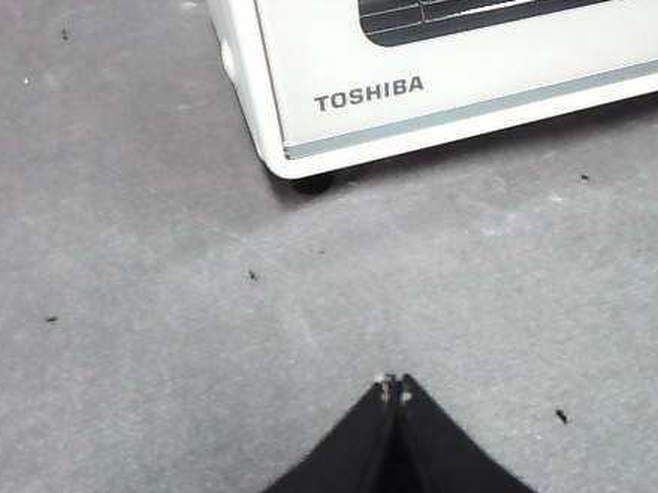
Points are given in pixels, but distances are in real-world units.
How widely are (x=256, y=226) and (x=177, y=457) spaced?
10.5cm

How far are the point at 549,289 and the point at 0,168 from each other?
25.9 centimetres

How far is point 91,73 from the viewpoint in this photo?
0.400m

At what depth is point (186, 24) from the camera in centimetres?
43.5

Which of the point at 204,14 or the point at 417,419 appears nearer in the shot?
the point at 417,419

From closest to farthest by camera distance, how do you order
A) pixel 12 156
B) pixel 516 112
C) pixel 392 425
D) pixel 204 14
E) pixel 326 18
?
pixel 392 425 → pixel 326 18 → pixel 516 112 → pixel 12 156 → pixel 204 14

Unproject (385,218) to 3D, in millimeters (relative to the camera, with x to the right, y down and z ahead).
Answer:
(23, -11, 278)

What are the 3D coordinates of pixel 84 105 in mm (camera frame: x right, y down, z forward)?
(-127, -74, 374)

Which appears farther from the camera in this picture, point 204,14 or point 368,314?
point 204,14

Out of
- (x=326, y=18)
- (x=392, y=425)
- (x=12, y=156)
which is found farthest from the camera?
(x=12, y=156)

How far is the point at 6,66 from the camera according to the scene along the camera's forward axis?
1.371 feet

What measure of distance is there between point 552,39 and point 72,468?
221 millimetres

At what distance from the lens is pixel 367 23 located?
9.20 inches

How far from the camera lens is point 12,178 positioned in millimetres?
331

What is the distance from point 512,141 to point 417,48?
0.085m

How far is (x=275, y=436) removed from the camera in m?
0.209

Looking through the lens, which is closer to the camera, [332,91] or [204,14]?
[332,91]

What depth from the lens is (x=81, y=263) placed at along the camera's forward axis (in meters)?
0.280

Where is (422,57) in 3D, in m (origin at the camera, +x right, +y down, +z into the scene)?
(0.034, -0.069, 0.245)

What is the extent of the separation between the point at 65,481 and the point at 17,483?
14mm

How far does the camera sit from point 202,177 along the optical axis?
1.031 feet

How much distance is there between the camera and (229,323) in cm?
24.7

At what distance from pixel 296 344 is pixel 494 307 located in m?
0.071
